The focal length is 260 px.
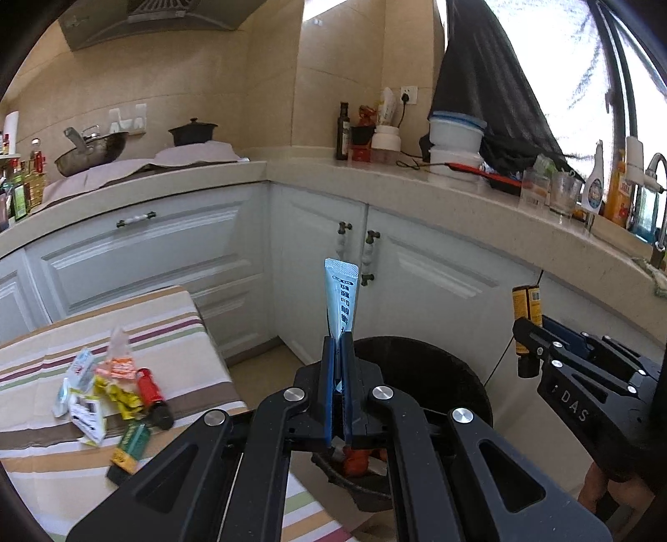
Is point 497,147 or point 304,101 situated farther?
point 304,101

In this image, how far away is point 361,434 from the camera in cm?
6.3

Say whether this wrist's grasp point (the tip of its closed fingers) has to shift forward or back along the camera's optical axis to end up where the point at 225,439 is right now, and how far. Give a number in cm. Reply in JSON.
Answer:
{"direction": "back", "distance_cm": 7.3}

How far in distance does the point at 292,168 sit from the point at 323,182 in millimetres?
125

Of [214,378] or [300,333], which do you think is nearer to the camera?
[214,378]

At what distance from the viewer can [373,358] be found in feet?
1.336

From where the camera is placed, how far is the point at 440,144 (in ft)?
2.137

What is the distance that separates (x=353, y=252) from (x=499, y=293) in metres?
0.310

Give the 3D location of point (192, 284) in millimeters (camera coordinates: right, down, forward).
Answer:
(-447, 15, 702)

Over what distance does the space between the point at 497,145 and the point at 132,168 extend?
3.631 feet

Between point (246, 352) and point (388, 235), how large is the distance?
30.65 inches

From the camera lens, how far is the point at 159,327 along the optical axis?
288mm

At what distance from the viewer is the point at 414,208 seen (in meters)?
0.380

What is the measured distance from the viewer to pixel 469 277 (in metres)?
0.369

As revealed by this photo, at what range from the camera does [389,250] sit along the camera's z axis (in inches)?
18.85

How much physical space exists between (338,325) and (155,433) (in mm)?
206

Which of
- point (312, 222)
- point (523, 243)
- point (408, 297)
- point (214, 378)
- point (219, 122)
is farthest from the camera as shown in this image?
point (219, 122)

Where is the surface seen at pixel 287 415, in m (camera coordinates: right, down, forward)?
(-0.015, 0.041, 0.068)

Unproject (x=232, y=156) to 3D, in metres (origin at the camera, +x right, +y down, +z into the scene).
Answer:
(-0.327, -0.387, 0.686)

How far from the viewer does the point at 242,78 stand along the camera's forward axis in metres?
0.910

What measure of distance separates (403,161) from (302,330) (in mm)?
738

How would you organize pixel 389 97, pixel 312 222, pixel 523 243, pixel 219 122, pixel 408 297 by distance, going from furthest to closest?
pixel 219 122 → pixel 389 97 → pixel 312 222 → pixel 408 297 → pixel 523 243

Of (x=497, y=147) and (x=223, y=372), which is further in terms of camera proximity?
(x=497, y=147)

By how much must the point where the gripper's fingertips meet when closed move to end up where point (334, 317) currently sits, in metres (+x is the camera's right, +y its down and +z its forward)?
(-0.001, -0.015, 0.001)

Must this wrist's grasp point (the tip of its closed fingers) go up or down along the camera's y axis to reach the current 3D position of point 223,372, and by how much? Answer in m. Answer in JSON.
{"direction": "down", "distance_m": 0.064}

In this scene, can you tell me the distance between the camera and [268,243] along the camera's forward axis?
32.65 inches

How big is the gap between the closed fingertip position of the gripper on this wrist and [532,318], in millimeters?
145
